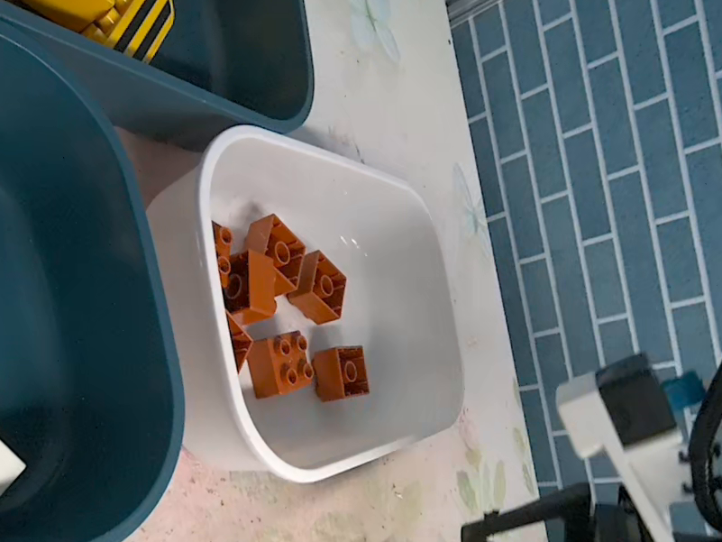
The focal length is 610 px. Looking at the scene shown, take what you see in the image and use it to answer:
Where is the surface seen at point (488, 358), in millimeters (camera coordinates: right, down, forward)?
(146, 99, 692)

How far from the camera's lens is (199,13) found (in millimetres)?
389

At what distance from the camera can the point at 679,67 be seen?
718 millimetres

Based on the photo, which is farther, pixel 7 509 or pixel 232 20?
pixel 232 20

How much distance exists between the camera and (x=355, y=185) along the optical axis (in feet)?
1.331

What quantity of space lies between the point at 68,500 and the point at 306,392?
0.192m

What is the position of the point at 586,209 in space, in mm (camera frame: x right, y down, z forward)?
(277, -63, 770)

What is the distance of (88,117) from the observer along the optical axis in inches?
9.07

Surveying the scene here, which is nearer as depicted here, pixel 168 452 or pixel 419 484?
pixel 168 452

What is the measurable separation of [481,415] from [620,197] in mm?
309

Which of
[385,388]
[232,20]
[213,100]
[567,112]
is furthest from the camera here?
[567,112]

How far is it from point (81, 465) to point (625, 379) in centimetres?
23.1

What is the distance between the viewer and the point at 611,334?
0.753 metres

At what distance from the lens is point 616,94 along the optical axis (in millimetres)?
753

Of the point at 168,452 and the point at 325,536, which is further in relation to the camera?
the point at 325,536

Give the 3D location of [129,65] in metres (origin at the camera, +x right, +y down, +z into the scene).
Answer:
(-0.090, -0.072, 0.248)

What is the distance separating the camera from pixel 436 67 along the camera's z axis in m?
0.734

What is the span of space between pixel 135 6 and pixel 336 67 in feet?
0.821

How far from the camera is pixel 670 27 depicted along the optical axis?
724 mm

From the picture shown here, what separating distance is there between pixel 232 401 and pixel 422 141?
0.457m

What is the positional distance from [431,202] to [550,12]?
315 millimetres

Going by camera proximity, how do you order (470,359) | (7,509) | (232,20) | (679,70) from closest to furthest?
(7,509) < (232,20) < (470,359) < (679,70)

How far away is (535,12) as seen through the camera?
806 mm
